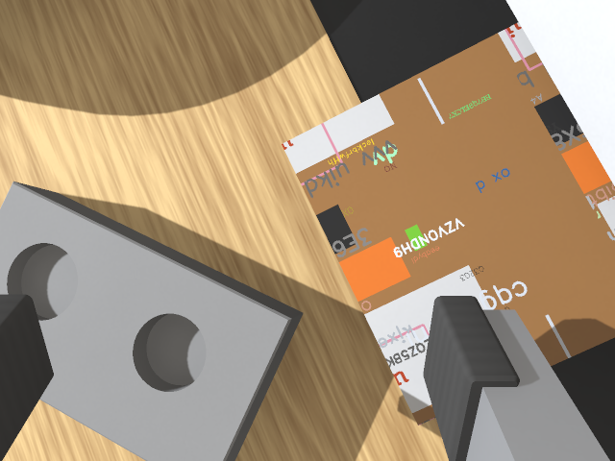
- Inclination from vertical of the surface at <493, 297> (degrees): 90
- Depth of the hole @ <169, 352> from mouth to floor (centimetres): 0.7
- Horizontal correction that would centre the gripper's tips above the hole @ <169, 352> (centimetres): 2.3
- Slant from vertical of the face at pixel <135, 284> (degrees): 90
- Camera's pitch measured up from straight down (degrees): 10
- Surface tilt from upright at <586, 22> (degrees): 17
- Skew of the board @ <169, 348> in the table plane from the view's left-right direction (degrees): 25
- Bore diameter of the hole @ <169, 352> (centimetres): 1.7
